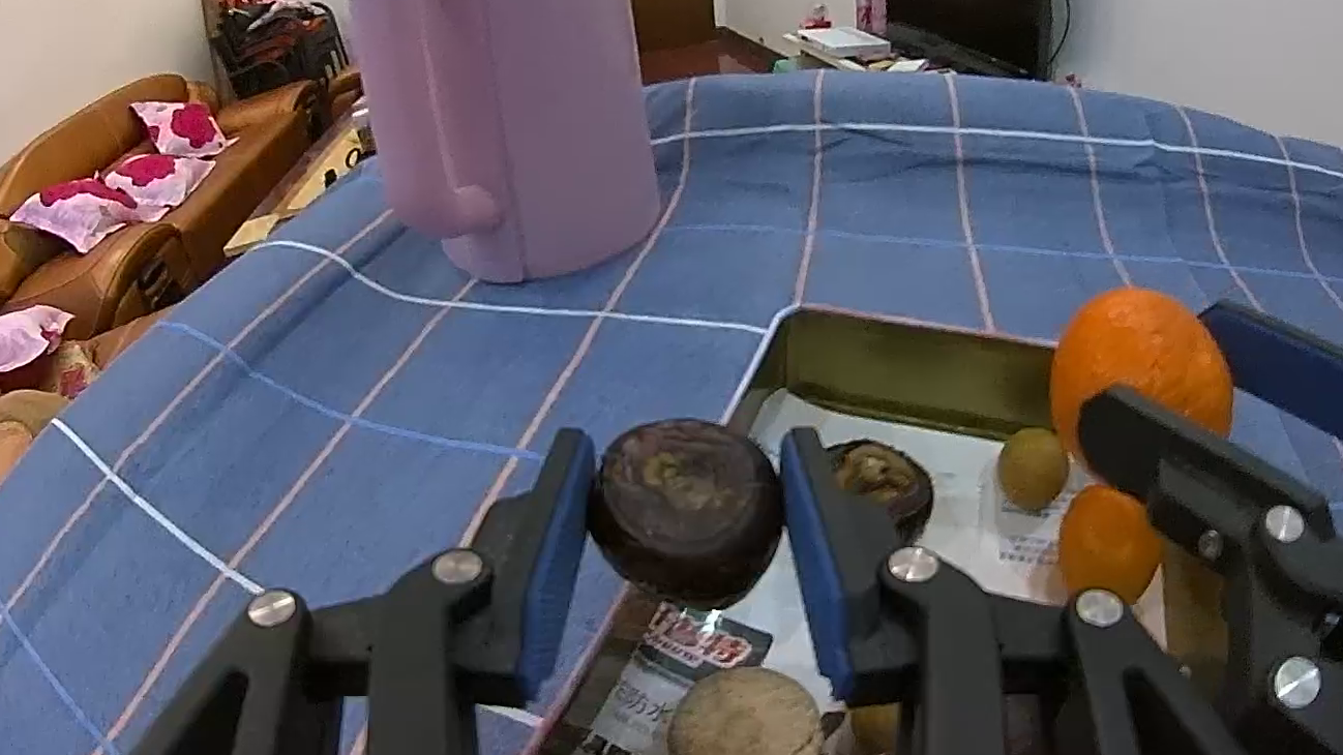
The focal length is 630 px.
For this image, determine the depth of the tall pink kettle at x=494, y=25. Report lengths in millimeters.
268 mm
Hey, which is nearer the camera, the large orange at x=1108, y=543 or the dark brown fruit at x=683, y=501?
The dark brown fruit
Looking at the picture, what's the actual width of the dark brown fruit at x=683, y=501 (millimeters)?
35 mm
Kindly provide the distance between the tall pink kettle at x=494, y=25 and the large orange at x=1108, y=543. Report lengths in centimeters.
31.3 cm
